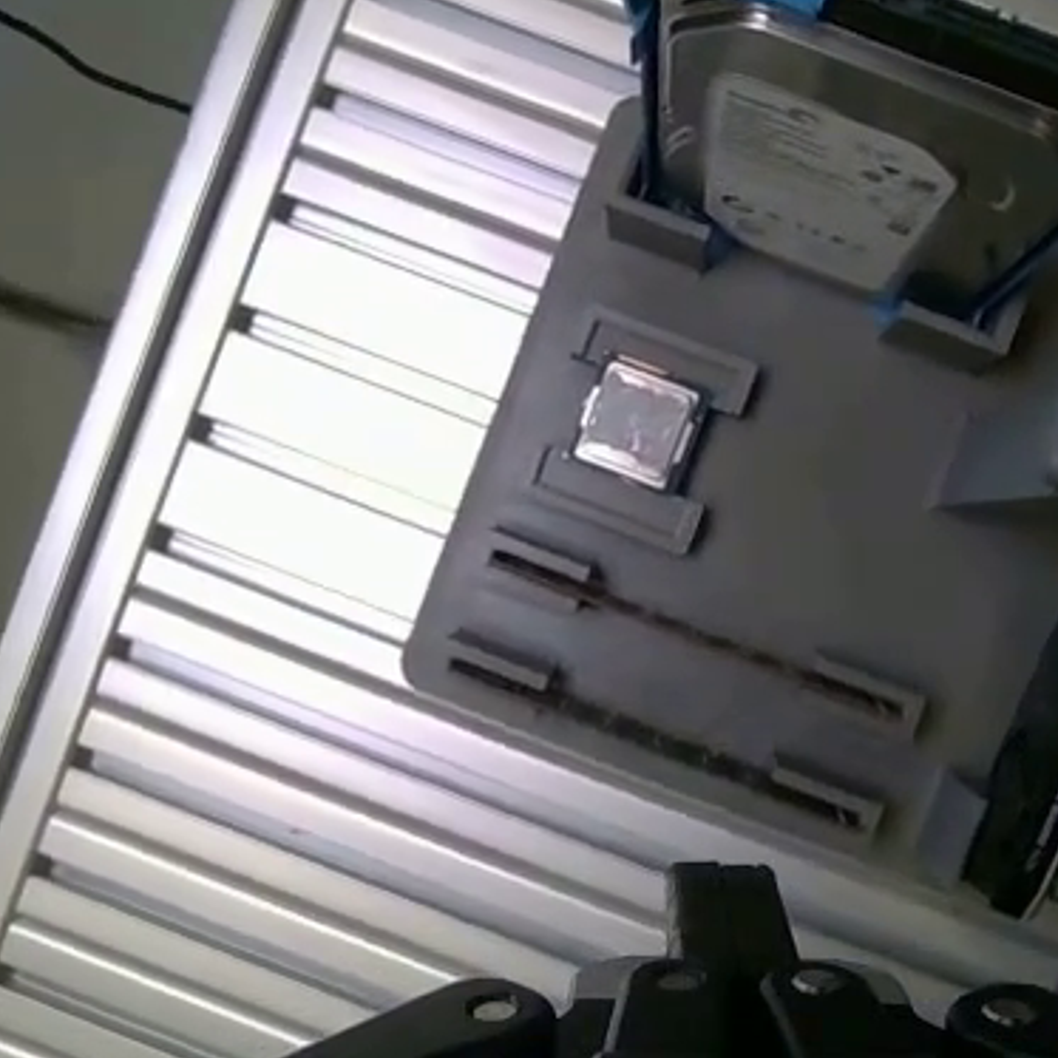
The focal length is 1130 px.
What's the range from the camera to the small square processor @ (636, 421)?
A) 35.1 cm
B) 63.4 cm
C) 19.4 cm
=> A
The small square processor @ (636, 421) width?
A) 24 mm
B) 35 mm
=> B
